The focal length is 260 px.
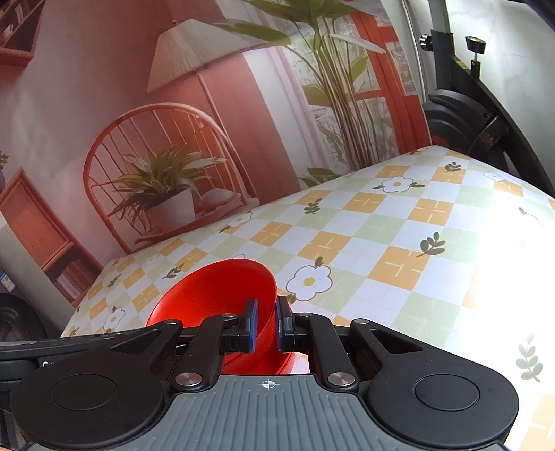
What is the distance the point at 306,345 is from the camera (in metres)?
0.09

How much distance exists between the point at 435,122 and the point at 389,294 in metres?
0.66

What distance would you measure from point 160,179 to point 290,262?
42.9 centimetres

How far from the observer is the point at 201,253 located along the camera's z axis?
471mm

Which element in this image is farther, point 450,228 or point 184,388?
point 450,228

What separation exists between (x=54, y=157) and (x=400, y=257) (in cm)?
77.6

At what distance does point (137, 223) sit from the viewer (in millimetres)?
657

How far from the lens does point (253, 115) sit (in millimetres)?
539

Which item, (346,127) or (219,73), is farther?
(346,127)

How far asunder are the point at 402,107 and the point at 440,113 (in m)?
0.16

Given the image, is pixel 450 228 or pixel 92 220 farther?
pixel 92 220

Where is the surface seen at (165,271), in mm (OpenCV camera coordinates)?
(-192, 56, 471)

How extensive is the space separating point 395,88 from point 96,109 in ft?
2.37

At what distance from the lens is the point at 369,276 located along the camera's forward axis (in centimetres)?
26.9

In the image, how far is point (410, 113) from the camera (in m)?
0.53

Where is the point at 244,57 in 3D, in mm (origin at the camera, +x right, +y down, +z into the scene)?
(-47, -402, 458)

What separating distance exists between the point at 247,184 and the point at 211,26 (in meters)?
0.40

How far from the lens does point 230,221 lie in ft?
1.76

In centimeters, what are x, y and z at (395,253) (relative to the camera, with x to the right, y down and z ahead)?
(15.2, 1.3, 27.5)

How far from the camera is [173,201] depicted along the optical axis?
638 millimetres

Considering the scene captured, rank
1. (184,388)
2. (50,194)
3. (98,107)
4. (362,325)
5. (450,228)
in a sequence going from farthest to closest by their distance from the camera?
(50,194) > (98,107) > (450,228) > (362,325) > (184,388)

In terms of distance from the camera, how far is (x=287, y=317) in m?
0.11

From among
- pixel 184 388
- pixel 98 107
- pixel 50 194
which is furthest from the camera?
pixel 50 194
